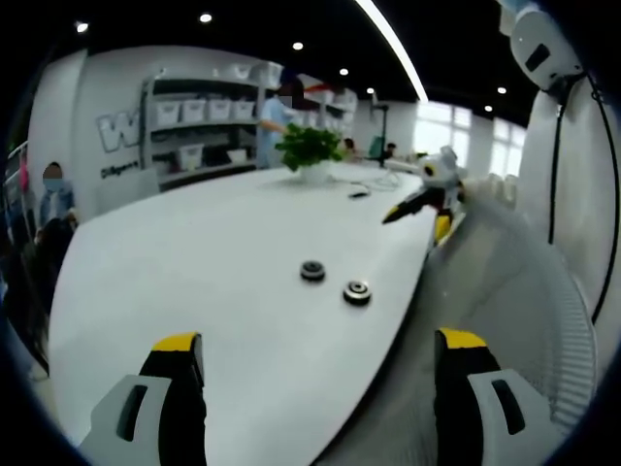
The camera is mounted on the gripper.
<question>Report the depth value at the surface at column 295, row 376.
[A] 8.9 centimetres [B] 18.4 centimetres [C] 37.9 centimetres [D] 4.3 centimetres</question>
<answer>B</answer>
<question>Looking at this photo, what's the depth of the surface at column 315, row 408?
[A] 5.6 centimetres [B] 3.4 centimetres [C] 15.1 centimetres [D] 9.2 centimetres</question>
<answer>C</answer>
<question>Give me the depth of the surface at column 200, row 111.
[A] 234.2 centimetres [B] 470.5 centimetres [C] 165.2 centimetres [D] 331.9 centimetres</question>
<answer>C</answer>
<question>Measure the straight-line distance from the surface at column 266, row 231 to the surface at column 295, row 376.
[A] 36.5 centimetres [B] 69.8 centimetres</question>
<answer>A</answer>
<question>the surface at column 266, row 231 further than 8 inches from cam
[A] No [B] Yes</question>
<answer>B</answer>
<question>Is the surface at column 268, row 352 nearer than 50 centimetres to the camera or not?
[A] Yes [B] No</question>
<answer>A</answer>
